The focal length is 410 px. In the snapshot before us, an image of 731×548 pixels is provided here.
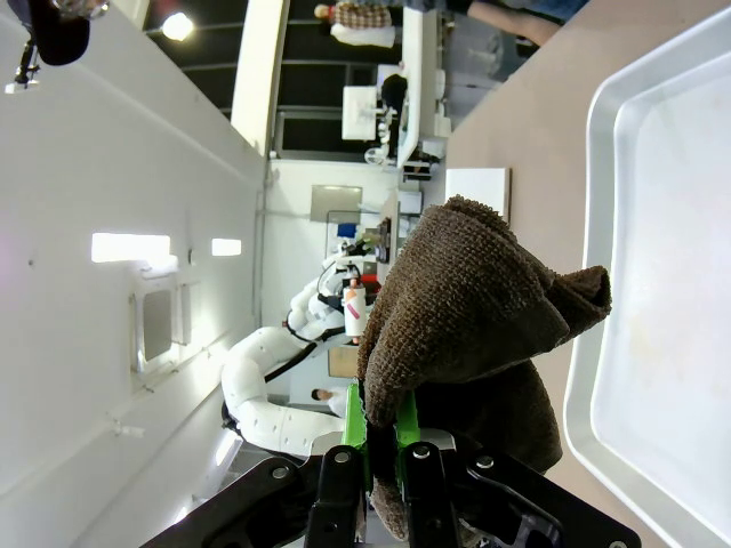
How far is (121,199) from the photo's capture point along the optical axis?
2.280 meters

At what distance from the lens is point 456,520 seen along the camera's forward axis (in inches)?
2.94

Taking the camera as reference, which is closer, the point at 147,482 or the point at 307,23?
the point at 147,482

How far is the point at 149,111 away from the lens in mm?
2435

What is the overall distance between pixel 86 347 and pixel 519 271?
2.482m

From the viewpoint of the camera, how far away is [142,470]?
248.0cm

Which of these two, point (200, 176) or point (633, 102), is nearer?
point (633, 102)

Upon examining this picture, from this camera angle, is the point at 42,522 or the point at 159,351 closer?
the point at 42,522

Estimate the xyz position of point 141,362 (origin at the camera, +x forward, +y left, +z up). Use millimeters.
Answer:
(2577, 1558, -559)

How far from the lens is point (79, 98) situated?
1.686 m

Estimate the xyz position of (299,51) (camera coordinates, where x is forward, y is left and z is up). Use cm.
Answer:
(504.4, 89.6, 312.2)

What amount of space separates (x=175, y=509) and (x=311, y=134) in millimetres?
4585

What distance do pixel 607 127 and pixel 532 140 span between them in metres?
0.208

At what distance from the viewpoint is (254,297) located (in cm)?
537.1

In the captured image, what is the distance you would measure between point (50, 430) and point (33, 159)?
52.29 inches

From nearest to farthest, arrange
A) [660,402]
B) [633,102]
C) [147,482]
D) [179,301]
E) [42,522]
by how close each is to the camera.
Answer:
[660,402] → [633,102] → [42,522] → [147,482] → [179,301]

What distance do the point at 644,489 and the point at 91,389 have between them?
8.321 ft

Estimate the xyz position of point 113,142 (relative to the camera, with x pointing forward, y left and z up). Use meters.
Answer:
(2.100, 1.517, 0.841)

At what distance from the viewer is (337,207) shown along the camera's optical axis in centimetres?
534.4

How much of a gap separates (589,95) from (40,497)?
2457mm

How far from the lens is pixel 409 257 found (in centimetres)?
12.7

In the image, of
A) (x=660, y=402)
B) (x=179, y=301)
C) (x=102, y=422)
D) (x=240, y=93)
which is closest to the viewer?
(x=660, y=402)

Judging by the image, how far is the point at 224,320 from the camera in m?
4.334
